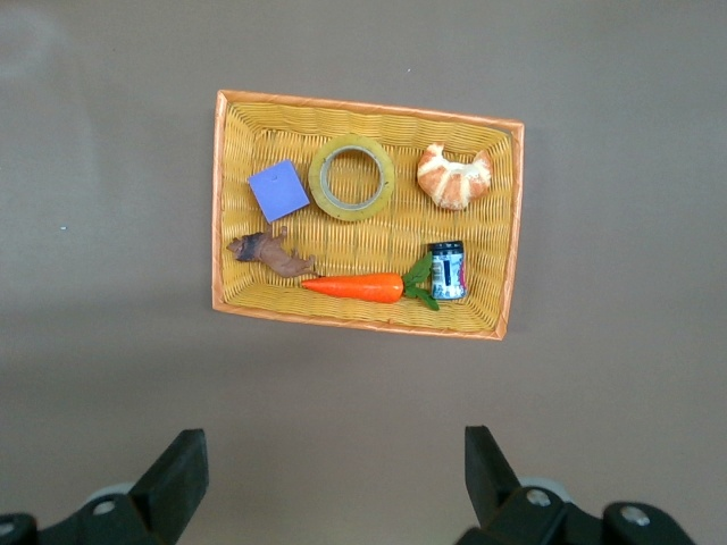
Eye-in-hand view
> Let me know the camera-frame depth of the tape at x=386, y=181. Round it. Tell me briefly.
59 centimeters, roughly.
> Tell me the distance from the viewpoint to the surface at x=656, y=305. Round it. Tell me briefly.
Maybe 64 centimeters.
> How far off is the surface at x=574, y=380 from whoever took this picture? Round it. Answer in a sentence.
Its depth is about 66 centimeters.
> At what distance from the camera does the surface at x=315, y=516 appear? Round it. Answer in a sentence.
The depth is 66 centimeters.
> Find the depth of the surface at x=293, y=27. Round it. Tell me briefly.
Around 60 centimeters.
